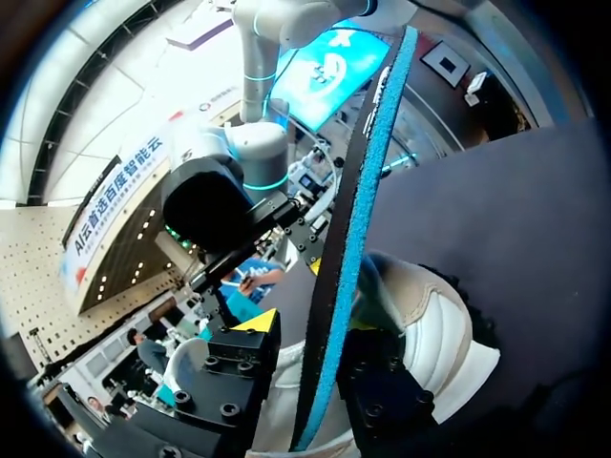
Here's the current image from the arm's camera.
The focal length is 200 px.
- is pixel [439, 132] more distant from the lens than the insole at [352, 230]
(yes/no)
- yes
